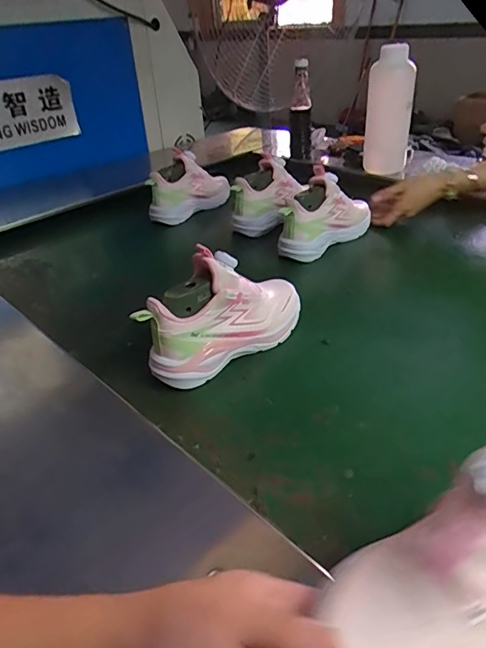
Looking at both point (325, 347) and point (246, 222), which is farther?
point (246, 222)

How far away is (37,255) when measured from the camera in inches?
38.76

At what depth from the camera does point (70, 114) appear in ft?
3.922

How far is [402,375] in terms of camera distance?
57.0 cm

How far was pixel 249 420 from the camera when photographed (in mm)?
507

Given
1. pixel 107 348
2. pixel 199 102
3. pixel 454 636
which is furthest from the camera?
pixel 199 102

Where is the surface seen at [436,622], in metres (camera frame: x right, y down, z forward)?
(0.096, 0.148, 0.238)

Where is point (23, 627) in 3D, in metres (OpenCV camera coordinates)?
(-0.109, 0.151, 0.239)

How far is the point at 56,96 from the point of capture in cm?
115.4

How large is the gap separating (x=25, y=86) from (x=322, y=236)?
0.772 m

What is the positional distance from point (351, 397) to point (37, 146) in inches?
41.48

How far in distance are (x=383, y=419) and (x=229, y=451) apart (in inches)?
6.50

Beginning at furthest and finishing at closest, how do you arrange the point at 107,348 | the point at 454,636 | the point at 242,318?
1. the point at 107,348
2. the point at 242,318
3. the point at 454,636

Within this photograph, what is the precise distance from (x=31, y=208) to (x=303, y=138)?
0.757 metres

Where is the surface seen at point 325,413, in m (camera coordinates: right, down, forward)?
(0.087, 0.096, 0.512)

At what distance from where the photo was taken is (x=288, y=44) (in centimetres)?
164.1

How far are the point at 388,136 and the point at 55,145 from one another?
819 mm

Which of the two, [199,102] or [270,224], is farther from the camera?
[199,102]

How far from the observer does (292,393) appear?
53.9cm

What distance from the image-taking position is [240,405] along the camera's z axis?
1.728ft

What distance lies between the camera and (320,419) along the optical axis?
505 mm

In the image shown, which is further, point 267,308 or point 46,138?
point 46,138

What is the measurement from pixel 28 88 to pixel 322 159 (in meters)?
0.714
